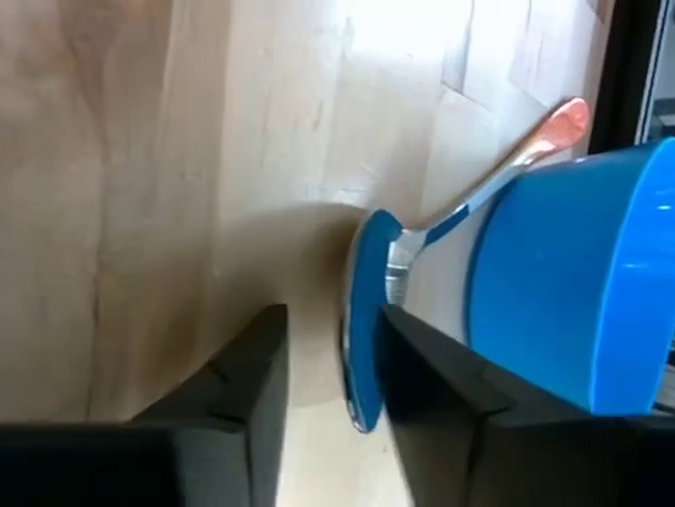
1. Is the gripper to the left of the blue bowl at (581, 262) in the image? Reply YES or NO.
YES
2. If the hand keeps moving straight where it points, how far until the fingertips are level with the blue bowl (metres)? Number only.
0.029
